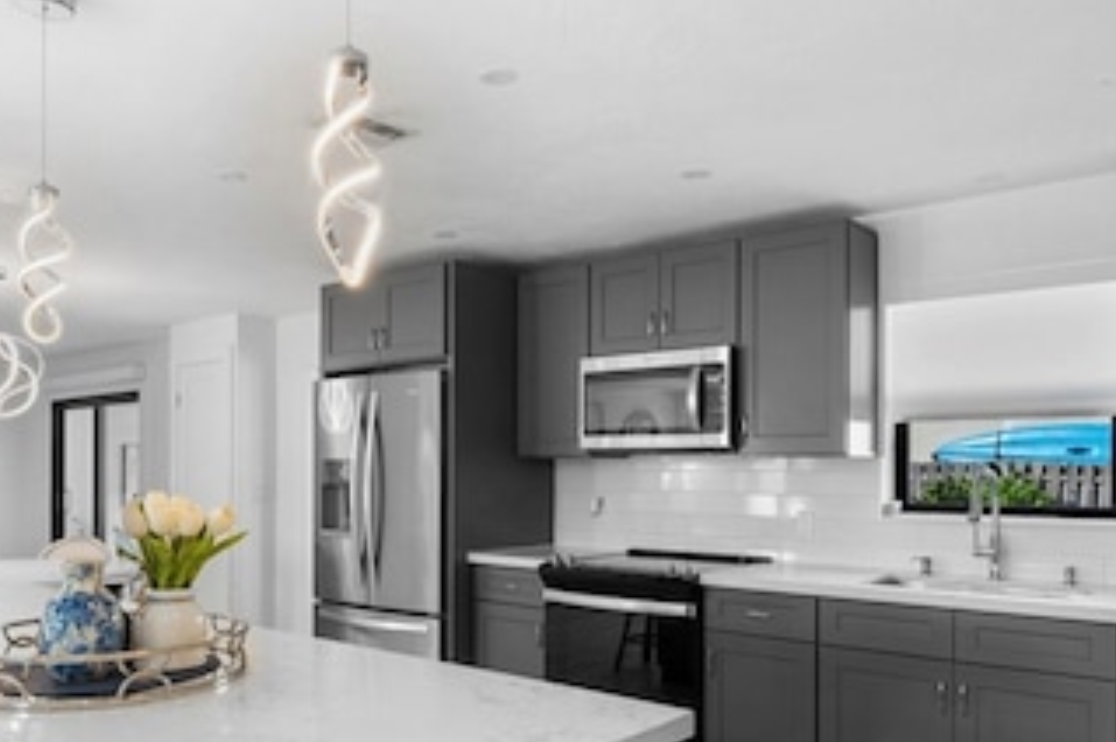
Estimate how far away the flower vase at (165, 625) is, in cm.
214.1
